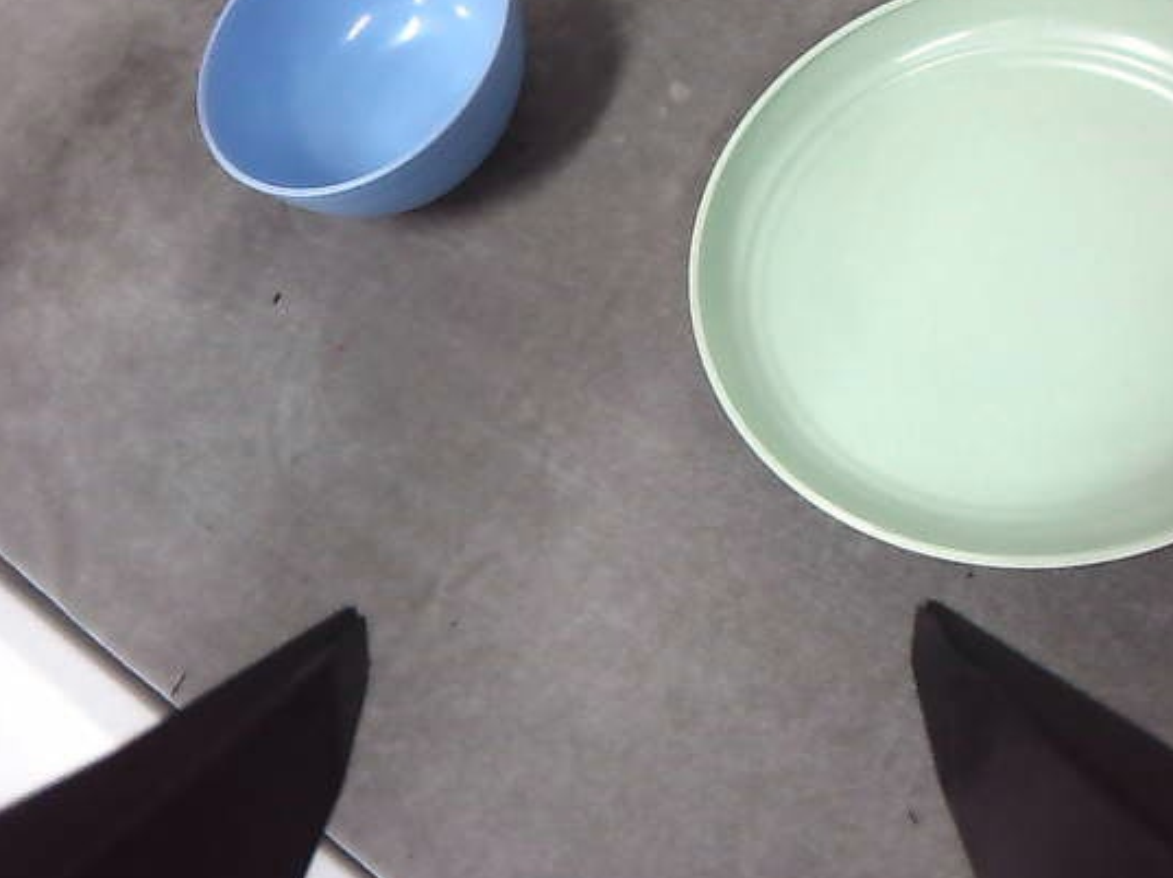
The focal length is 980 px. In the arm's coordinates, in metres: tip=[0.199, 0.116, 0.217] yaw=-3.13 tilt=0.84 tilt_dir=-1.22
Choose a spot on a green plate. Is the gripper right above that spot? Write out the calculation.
Green plate: pixel (1014, 263)
Spot straight below the gripper: (869, 751)
Gap right in the picture ~ 0.061 m
Gap up in the picture ~ 0.148 m
Picture right, in the arm's axes = (cos(yaw), sin(yaw)) = (cos(-3.13), sin(-3.13)) = (-1.000, -0.012)
Picture up, in the arm's axes = (-sin(yaw), cos(yaw)) = (0.012, -1.000)
Move = gap right * picture right + gap up * picture up = 0.061 * (-1.000, -0.012) + 0.148 * (0.012, -1.000) = (-0.059, -0.149) m
New position = tip + move = (0.199, 0.116) + (-0.059, -0.149) = (0.140, -0.033) m
Distance to move = sqrt((-0.059)**2 + (-0.149)**2) = 0.160 m
Lined up (within 0.02 m)? 0.160 >= 0.02, so no
